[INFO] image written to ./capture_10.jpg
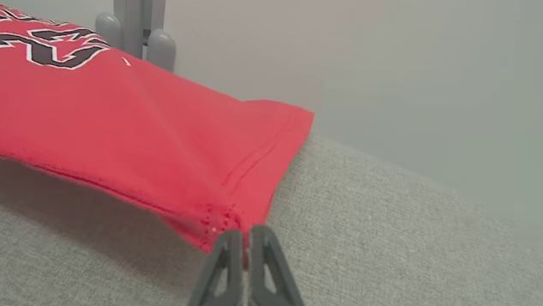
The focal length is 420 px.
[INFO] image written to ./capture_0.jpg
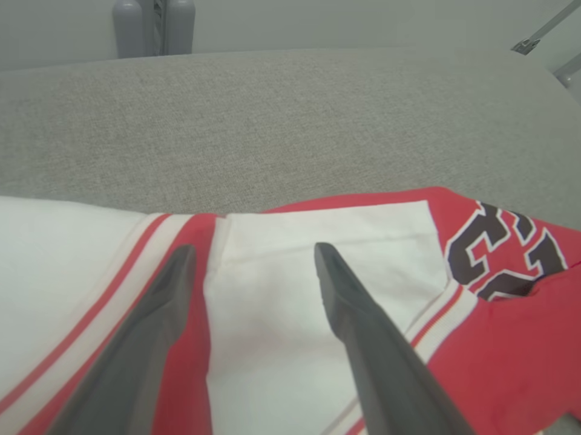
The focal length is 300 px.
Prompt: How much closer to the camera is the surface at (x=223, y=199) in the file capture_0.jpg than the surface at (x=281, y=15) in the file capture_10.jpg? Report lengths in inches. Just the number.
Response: 13.1

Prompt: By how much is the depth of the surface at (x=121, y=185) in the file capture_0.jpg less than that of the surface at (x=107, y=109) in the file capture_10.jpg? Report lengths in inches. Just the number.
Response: 1.0

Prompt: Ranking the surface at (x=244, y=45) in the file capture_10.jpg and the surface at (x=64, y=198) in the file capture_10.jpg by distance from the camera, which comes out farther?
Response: surface at (x=244, y=45) in the file capture_10.jpg

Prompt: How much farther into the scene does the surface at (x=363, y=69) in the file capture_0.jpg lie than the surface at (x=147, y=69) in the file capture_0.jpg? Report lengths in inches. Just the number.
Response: 3.5

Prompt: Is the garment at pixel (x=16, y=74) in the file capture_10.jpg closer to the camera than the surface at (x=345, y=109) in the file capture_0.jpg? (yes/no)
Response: Yes

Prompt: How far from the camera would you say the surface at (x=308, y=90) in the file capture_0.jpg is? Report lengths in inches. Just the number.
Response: 10.2

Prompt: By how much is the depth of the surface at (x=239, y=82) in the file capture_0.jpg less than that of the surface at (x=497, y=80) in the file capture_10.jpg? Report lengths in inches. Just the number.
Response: 9.6

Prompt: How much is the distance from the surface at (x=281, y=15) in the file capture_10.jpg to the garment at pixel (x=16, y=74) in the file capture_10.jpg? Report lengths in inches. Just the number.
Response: 14.3

